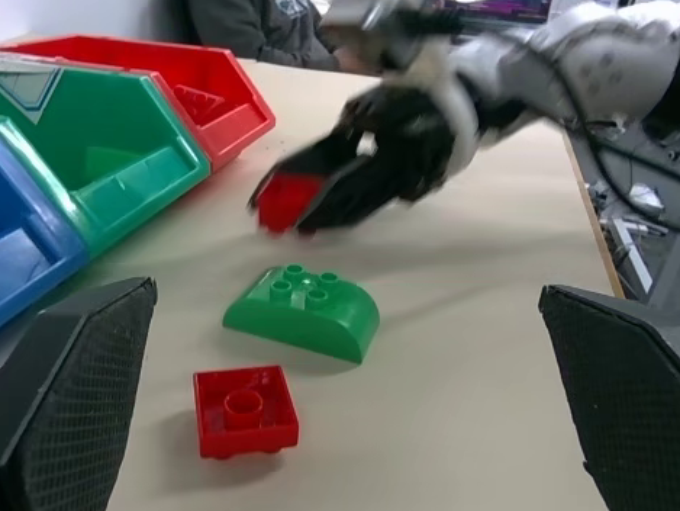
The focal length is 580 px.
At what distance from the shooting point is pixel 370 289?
0.290 meters

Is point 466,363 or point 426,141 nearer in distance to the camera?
point 466,363

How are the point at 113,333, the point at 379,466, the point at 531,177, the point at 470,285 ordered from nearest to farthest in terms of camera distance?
the point at 113,333 → the point at 379,466 → the point at 470,285 → the point at 531,177

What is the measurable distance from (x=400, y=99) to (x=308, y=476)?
205mm

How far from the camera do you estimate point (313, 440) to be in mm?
195

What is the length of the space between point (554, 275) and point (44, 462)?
29.9 cm

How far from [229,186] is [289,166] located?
9.3 centimetres

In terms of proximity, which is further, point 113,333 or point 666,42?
point 666,42

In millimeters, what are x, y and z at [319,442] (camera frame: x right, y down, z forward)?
(-7, 64, 194)

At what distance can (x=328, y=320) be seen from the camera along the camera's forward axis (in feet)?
0.761

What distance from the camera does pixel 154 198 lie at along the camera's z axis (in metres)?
0.291

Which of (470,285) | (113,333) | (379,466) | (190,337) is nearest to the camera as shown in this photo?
(113,333)

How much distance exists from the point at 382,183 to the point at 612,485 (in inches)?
9.41

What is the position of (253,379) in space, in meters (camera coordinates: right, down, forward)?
(-0.032, 0.045, 0.205)

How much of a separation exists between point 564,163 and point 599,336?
459 millimetres

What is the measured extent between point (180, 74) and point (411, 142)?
243 millimetres

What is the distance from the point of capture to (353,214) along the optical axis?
0.310 metres

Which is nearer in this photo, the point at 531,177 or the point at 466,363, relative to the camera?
the point at 466,363

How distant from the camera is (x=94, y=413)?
0.235 feet

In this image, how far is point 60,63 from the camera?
1.126 feet

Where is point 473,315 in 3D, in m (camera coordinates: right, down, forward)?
(0.064, 0.029, 0.276)

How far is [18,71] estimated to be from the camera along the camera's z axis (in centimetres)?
34.5

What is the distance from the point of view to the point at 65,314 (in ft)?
0.249
